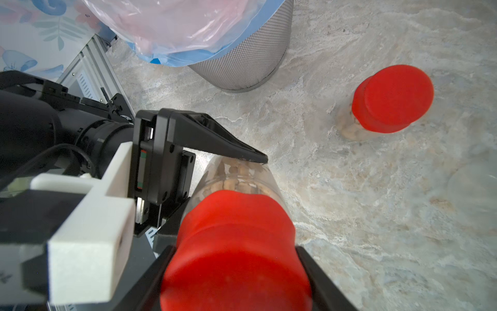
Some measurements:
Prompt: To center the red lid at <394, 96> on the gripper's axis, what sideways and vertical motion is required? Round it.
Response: right: 18 cm, up: 6 cm

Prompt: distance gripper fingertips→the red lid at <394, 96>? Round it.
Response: 24 cm

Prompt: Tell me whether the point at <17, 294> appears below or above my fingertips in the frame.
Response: below

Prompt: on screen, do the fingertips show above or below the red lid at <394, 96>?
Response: below

